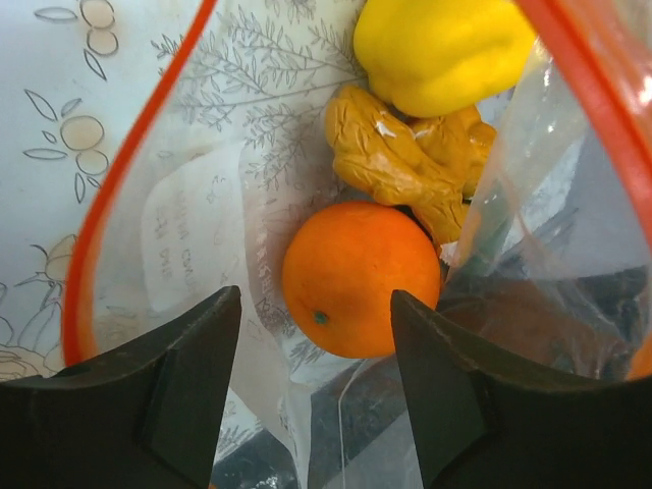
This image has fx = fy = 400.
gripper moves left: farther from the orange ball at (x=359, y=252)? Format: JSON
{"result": true}

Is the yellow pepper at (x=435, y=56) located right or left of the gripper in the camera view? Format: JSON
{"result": "right"}

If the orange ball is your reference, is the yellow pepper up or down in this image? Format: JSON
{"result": "up"}

